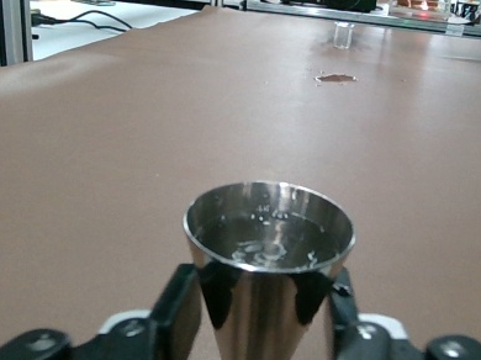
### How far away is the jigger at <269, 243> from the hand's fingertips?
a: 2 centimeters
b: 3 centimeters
b

